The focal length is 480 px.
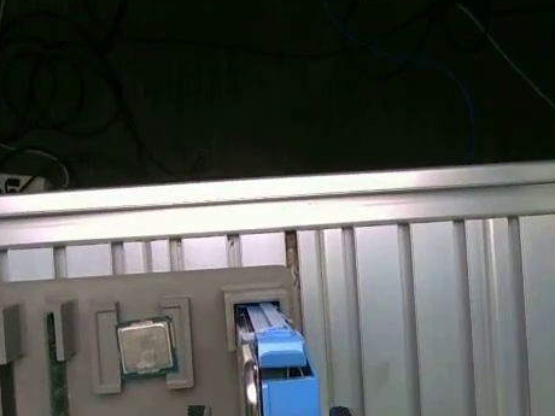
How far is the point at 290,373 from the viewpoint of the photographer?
17.4 centimetres

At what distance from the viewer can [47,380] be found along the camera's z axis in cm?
29.9

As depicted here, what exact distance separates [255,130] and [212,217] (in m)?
0.87

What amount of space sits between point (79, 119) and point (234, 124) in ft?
1.25

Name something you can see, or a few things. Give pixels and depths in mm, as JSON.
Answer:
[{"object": "grey tray", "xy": [208, 294], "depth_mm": 317}]

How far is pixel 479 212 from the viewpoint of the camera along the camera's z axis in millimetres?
348

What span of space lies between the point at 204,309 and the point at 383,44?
1067mm

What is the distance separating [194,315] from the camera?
0.31 m

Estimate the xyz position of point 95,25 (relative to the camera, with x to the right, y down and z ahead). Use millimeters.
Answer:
(-444, -445, 1160)

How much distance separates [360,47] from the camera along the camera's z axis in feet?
3.99

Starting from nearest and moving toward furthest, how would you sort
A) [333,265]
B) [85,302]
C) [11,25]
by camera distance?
[85,302] < [333,265] < [11,25]

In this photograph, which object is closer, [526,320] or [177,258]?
[177,258]

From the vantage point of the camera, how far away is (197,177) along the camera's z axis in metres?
1.16

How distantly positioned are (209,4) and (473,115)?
70.8 centimetres

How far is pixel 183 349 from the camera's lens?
0.30m

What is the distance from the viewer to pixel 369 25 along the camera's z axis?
1.22 meters

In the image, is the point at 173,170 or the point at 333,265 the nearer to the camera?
the point at 333,265

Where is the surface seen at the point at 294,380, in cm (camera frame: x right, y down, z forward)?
(0.6, 6.2, 16.9)
